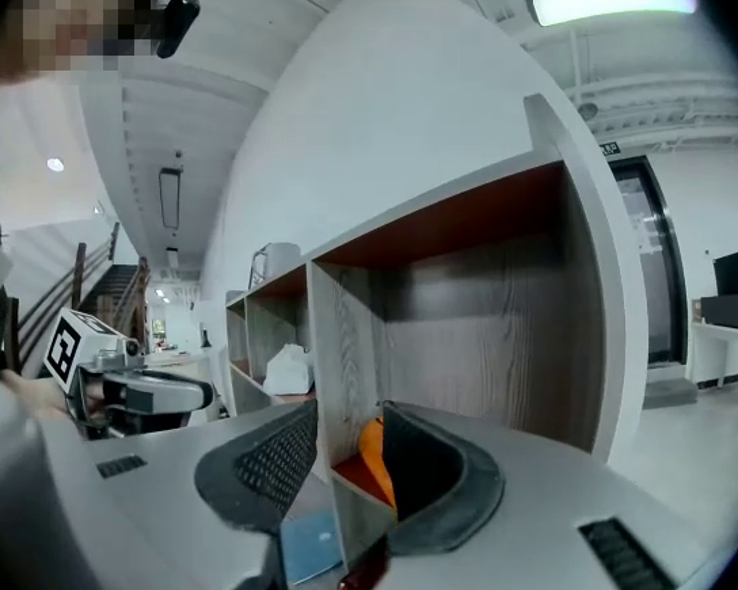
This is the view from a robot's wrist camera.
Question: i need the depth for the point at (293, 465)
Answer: The camera is 2.6 inches from the point at (293, 465).

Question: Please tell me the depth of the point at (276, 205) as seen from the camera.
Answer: Somewhere near 25.9 inches.

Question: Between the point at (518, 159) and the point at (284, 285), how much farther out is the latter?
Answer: About 10.8 inches.

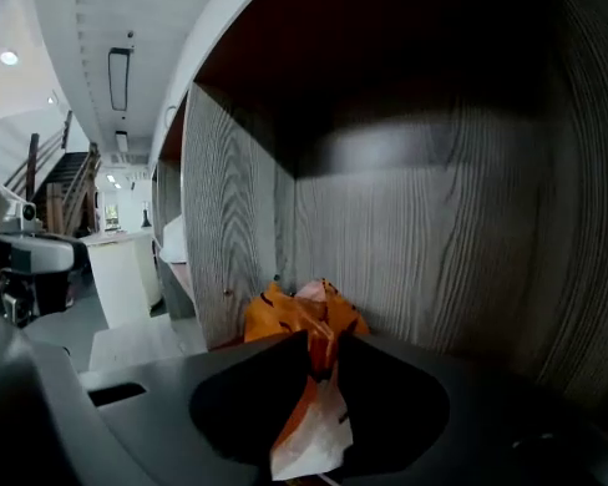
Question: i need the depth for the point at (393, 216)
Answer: The camera is 6.0 inches from the point at (393, 216).

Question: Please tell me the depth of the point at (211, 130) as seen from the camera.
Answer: Somewhere near 6.1 inches.

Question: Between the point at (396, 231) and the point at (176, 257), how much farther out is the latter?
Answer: About 4.8 inches.

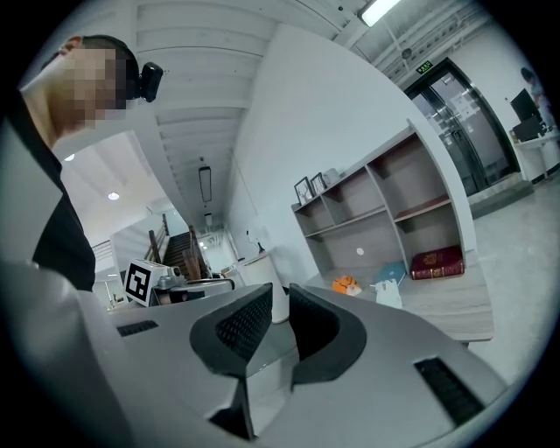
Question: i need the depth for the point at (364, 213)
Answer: The camera is 25.3 inches from the point at (364, 213).

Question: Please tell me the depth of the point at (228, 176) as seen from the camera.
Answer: Somewhere near 108.3 inches.

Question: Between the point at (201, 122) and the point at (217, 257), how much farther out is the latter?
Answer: About 117.3 inches.

